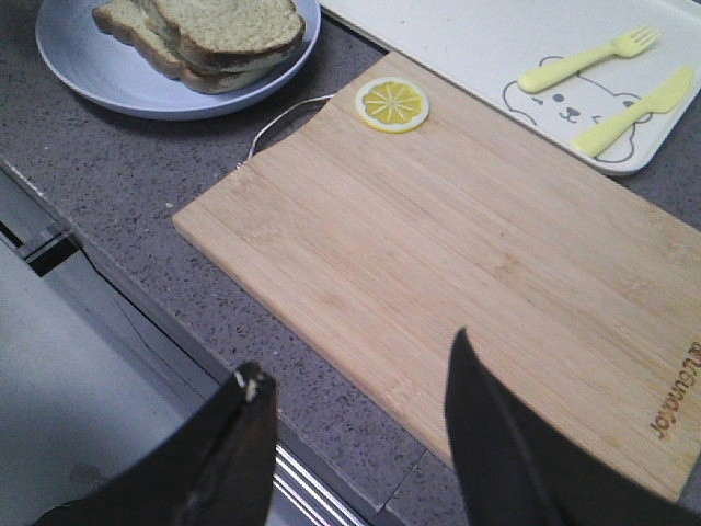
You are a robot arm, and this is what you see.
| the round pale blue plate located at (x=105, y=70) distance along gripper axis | 37 centimeters |
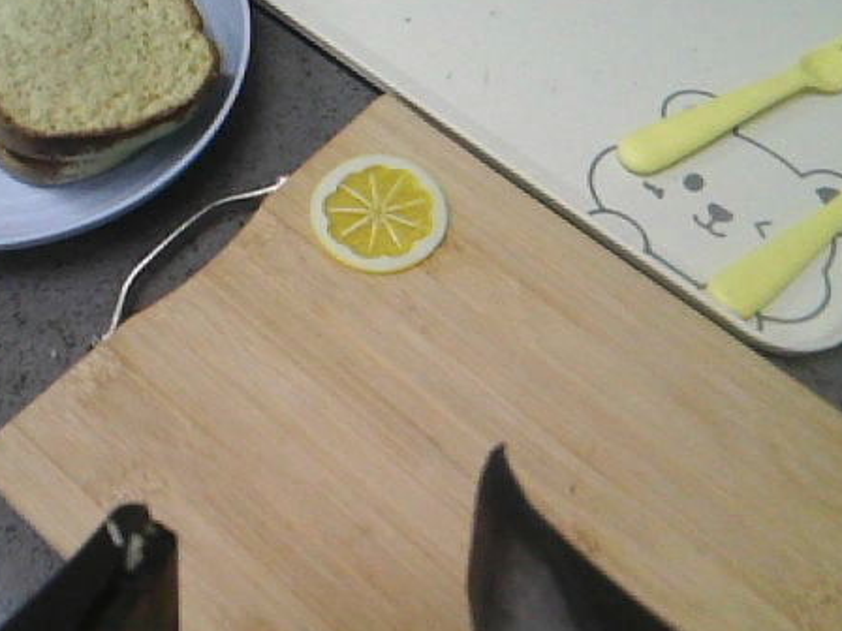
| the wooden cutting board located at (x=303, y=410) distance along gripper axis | 22 centimeters |
